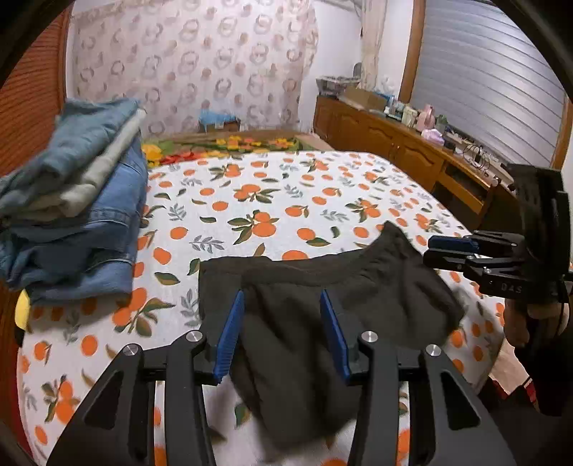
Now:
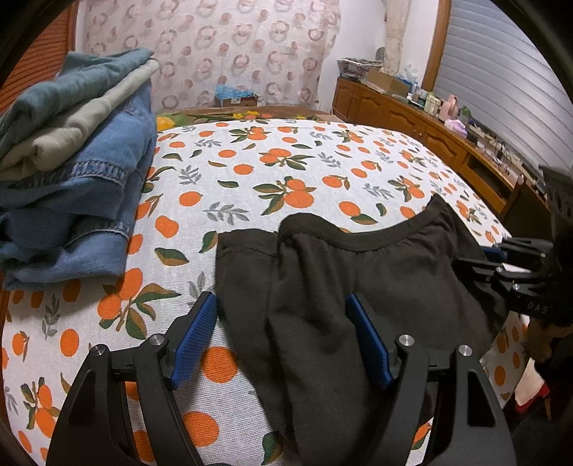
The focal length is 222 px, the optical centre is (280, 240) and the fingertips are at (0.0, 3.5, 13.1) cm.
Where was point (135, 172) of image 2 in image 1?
[135, 213]
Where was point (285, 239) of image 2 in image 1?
[249, 272]
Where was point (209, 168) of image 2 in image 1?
[192, 206]
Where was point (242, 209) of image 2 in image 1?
[219, 240]
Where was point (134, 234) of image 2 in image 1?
[137, 262]
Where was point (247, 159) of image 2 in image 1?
[223, 196]
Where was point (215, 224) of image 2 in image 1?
[198, 253]
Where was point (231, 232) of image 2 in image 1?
[209, 261]
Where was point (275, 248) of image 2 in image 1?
[242, 272]
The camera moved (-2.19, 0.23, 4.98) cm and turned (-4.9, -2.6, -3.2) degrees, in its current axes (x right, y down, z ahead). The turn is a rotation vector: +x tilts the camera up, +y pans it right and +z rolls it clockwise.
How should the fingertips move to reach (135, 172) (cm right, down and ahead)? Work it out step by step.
Match in image 1: (135, 213)
Lens distortion: too large to triangulate
Estimated depth ~ 14.2 cm
Right of the camera ~ -11.5 cm
Down from the camera ~ -5.4 cm
Offset = (right, down, depth) - fingertips = (-11.5, -5.4, 14.2) - (0.0, 3.5, 13.1) = (-11.5, -8.9, 1.1) cm
Between the fingers? no
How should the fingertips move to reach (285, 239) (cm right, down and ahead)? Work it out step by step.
Match in image 1: (249, 272)
Lens distortion: small
Corrected for the turn = (249, 272) rotated by (4.9, 2.6, 3.2) degrees = (258, 251)
Disparity in x = 258 - 285 = -27 px
Pixels from centre = 258 - 280 = -22 px
Depth = (focal length * move right - pixels from centre * move ahead) / disparity = (222 * (-2.19) - (-22) * 4.98) / (-27) = (-486.18 - (-109.56)) / (-27) = -376.62 / (-27) = 13.9 cm
Right of the camera = (x - centre x) * depth / focal length = (285 - 280) * 13.9 / 222 = 0.3 cm
Down from the camera = (y - centre y) * depth / focal length = (239 - 240) * 13.9 / 222 = -0.1 cm
Offset = (right, down, depth) - fingertips = (0.3, -0.1, 13.9) - (0.0, 3.5, 13.1) = (0.3, -3.6, 0.8) cm
Between the fingers? no
